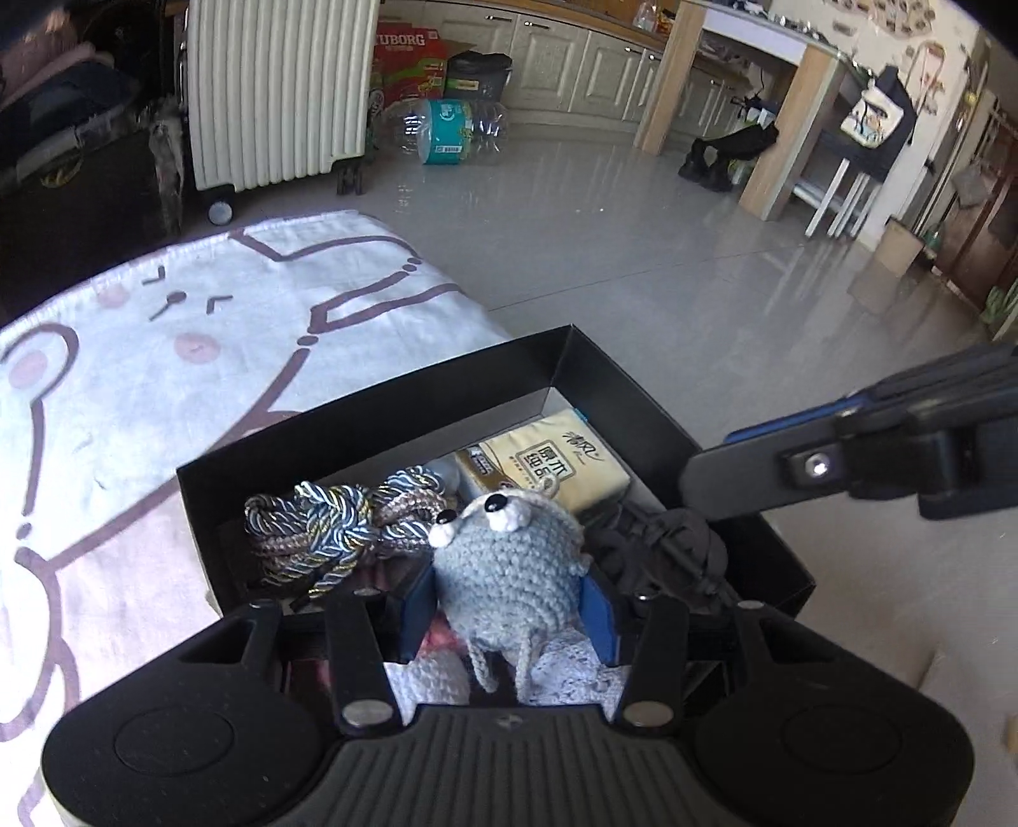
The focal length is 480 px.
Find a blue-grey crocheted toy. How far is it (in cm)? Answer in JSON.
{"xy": [510, 563], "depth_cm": 12.8}
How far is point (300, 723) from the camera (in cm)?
5.5
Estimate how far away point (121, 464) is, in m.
0.205
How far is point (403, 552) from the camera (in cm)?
18.1
